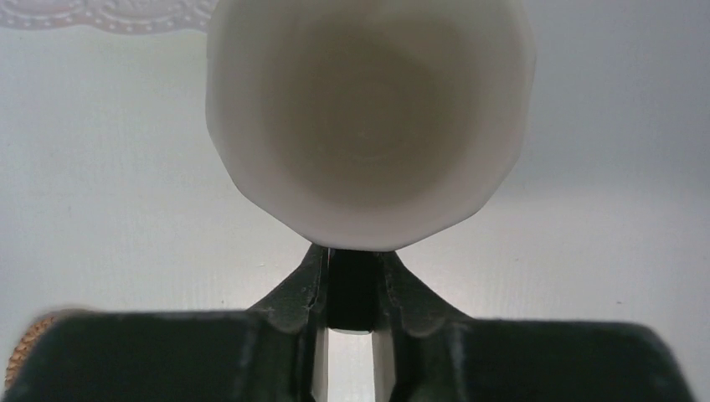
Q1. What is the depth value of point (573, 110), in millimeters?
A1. 195 millimeters

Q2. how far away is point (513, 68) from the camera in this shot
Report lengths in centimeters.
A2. 9.3 centimeters

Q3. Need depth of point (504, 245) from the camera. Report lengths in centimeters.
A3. 20.9 centimeters

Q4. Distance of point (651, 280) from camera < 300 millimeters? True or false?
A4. true

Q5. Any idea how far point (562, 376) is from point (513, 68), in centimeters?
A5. 8.3 centimeters

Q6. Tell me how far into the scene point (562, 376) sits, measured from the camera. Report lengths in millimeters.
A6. 31 millimeters

